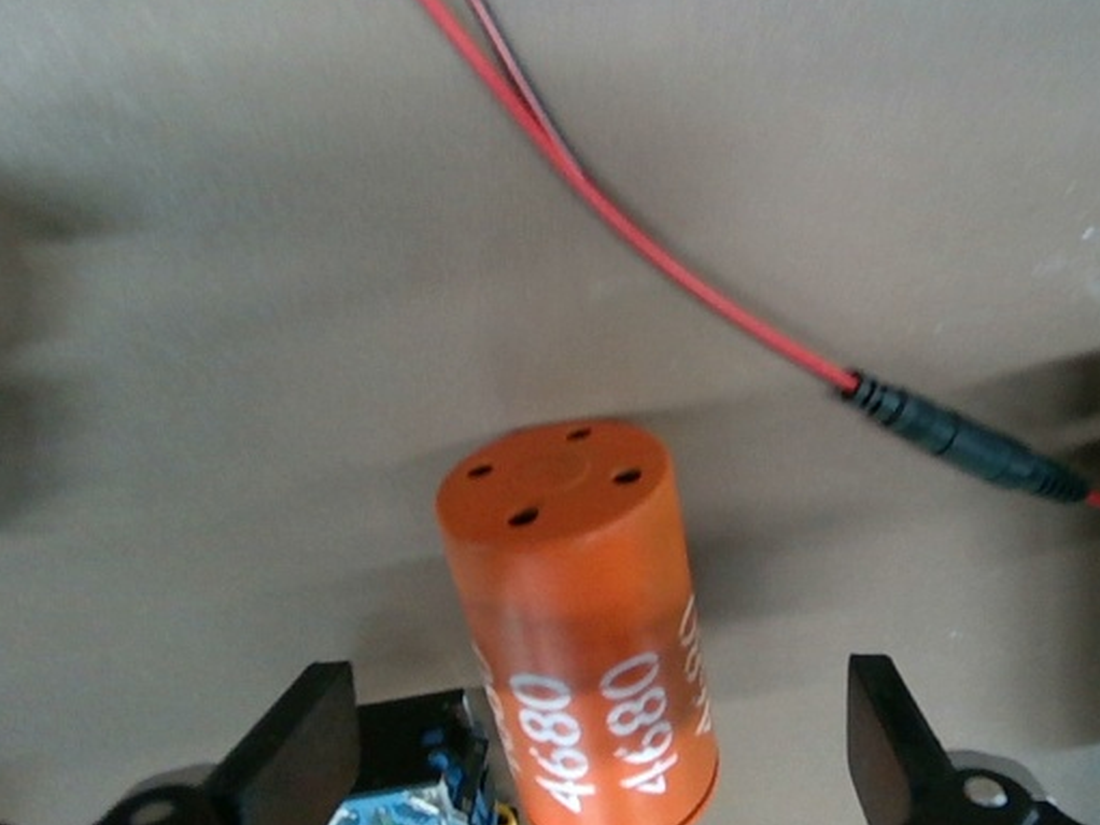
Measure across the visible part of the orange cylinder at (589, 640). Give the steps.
Physical size: about 4.2 cm
Edges: (483, 666), (695, 615)
Size in pixels = sqrt((695 - 483)^2 + (666 - 615)^2) = 218 px
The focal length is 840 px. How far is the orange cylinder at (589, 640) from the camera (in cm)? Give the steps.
Depth = focal length * physical size / size in pixels = 840 * 4.2 / 218 = 16.2 cm
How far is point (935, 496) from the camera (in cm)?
18.9
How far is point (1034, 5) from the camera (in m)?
0.149
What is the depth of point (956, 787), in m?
0.106
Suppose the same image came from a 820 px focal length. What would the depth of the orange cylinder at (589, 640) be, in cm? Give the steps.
Depth = focal length * physical size / size in pixels = 820 * 4.2 / 218 = 15.8 cm
